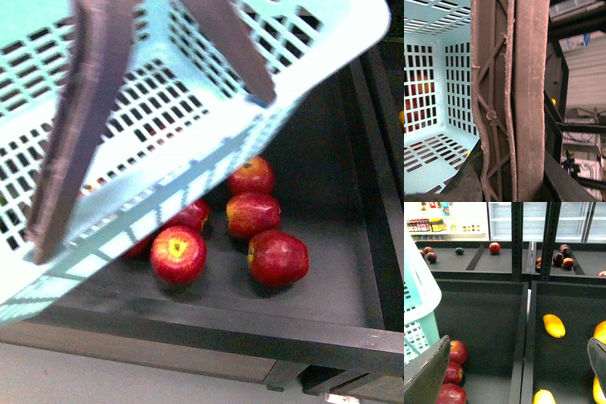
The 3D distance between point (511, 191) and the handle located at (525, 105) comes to 4 cm.
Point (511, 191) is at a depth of 7 cm.
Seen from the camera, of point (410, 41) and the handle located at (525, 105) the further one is point (410, 41).
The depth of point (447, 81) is 35 cm.
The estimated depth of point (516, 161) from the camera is 7 cm.
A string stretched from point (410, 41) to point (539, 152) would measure 32 cm.
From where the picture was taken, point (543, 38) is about 7 cm away.
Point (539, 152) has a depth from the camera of 7 cm.
